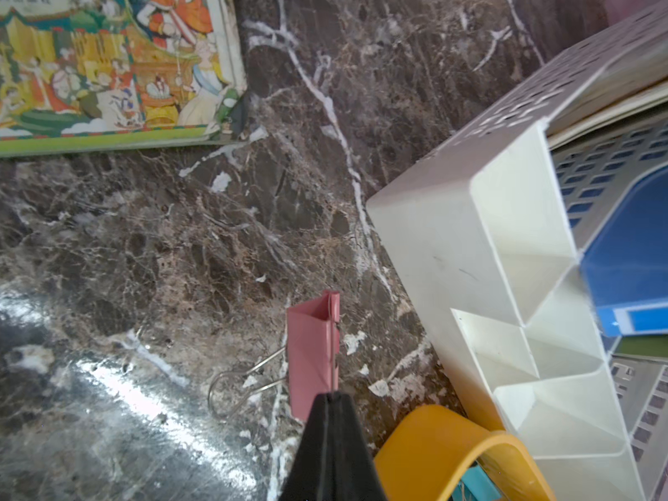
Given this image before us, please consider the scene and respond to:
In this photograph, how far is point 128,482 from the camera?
14.9 centimetres

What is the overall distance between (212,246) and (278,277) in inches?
1.71

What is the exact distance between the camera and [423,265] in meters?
0.189

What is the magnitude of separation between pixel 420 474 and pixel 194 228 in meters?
0.199

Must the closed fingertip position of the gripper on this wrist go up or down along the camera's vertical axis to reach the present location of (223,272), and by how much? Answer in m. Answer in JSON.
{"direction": "up", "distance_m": 0.038}

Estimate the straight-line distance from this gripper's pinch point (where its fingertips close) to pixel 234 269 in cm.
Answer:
10.3

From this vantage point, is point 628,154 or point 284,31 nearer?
point 284,31

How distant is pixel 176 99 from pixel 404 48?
0.570 feet

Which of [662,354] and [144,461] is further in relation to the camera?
[662,354]

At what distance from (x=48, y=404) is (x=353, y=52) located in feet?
0.856

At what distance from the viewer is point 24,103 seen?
4.73 inches

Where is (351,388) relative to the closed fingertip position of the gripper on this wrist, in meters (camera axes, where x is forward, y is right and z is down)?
(0.112, 0.013, 0.045)

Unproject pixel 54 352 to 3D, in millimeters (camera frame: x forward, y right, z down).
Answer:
(134, -135, 46)

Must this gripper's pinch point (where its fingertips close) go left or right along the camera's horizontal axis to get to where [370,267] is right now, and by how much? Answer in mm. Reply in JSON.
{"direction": "right", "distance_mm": 28}

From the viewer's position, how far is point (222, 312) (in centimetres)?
16.7

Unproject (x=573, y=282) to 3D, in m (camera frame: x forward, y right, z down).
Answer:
(0.178, 0.151, 0.019)

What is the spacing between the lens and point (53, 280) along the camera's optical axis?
13.3 centimetres

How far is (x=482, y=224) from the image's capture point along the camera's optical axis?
13.3 cm

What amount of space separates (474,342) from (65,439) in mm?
276

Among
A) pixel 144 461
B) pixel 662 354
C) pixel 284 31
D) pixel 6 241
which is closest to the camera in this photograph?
pixel 6 241

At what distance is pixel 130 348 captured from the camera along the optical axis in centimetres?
14.8

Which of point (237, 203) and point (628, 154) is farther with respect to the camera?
point (628, 154)

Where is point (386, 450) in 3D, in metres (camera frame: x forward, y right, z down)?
(0.211, 0.040, 0.141)

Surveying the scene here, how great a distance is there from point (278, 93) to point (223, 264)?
0.348 ft

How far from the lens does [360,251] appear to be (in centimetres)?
20.8

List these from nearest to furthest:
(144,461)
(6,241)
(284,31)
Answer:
(6,241) → (144,461) → (284,31)

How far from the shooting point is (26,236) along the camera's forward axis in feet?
0.420
